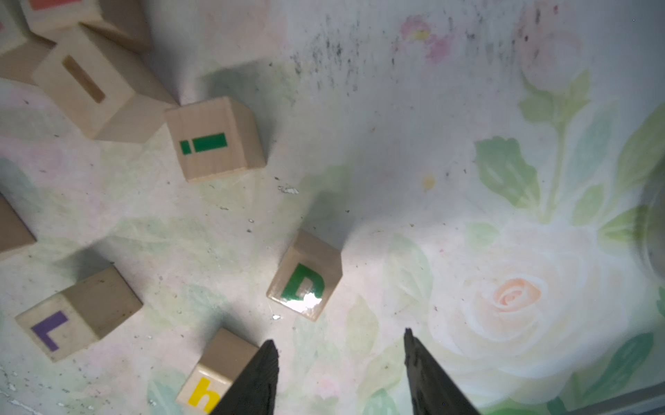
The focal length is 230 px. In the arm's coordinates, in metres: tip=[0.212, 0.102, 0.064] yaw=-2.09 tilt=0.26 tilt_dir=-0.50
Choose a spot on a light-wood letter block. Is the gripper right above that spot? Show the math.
Light-wood letter block: pixel (308, 275)
Going straight down, the gripper lands at: (336, 279)
Error right in the picture ≈ -0.014 m
Error up in the picture ≈ 0.017 m
Picture right, in the arm's axes = (cos(yaw), sin(yaw)) = (cos(-2.09), sin(-2.09)) = (-0.496, -0.868)
Picture up, in the arm's axes = (-sin(yaw), cos(yaw)) = (0.868, -0.496)
Move = error right × picture right + error up × picture up = -0.014 × (-0.496, -0.868) + 0.017 × (0.868, -0.496) = (0.022, 0.004) m
Target = tip + move = (0.212, 0.102) + (0.022, 0.004) = (0.234, 0.106) m
Length of the move = √(0.022² + 0.004²) = 0.022 m
Lined up (within 0.02 m)? 0.022 ≥ 0.02, so no
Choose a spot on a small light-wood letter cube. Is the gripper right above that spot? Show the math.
Small light-wood letter cube: pixel (95, 78)
Going straight down, the gripper lands at: (336, 279)
Error right in the picture ≈ -0.100 m
Error up in the picture ≈ 0.100 m
Picture right, in the arm's axes = (cos(yaw), sin(yaw)) = (cos(-2.09), sin(-2.09)) = (-0.496, -0.868)
Picture up, in the arm's axes = (-sin(yaw), cos(yaw)) = (0.868, -0.496)
Move = error right × picture right + error up × picture up = -0.100 × (-0.496, -0.868) + 0.100 × (0.868, -0.496) = (0.136, 0.037) m
Target = tip + move = (0.212, 0.102) + (0.136, 0.037) = (0.348, 0.139) m
Length of the move = √(0.136² + 0.037²) = 0.141 m
Lined up (within 0.02 m)? 0.141 ≥ 0.02, so no
